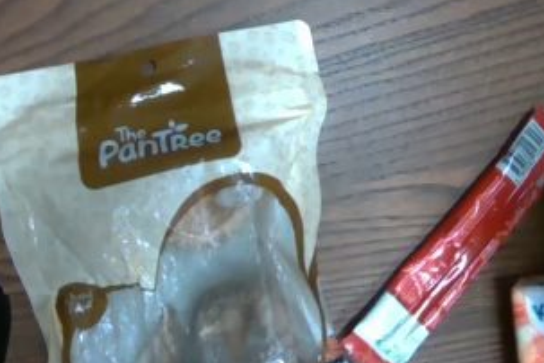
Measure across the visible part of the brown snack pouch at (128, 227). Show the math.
Physical size: about 14.2 cm
Endpoints: (4, 232), (318, 221)
Size in pixels = sqrt((318 - 4)^2 + (232 - 221)^2) = 314 px
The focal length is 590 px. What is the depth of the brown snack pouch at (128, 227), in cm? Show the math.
Depth = focal length * physical size / size in pixels = 590 * 14.2 / 314 = 26.7 cm
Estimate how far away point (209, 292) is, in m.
0.260
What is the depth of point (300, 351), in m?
0.260
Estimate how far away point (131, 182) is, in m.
0.250
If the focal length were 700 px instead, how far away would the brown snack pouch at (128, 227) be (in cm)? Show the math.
Depth = focal length * physical size / size in pixels = 700 * 14.2 / 314 = 31.7 cm
